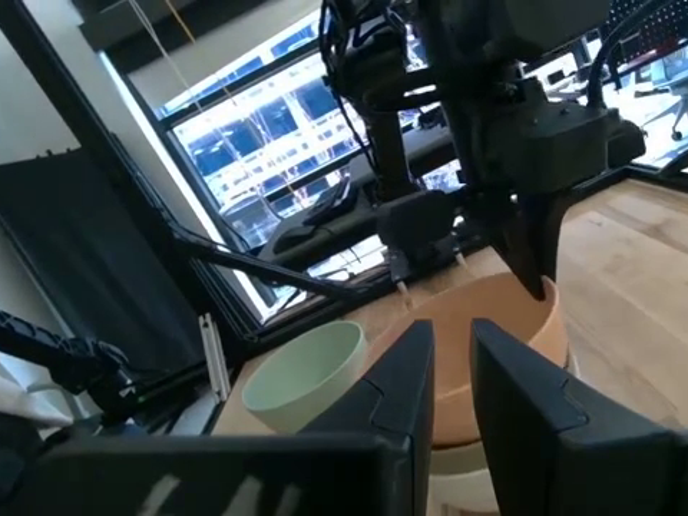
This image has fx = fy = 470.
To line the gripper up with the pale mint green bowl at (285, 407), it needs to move 13.9 cm to the left.
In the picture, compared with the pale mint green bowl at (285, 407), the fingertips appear higher.
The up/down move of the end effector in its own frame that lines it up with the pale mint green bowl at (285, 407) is 25.0 cm down.
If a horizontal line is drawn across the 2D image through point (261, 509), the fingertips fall above it.
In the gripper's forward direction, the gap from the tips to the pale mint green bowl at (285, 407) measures 29.1 cm.
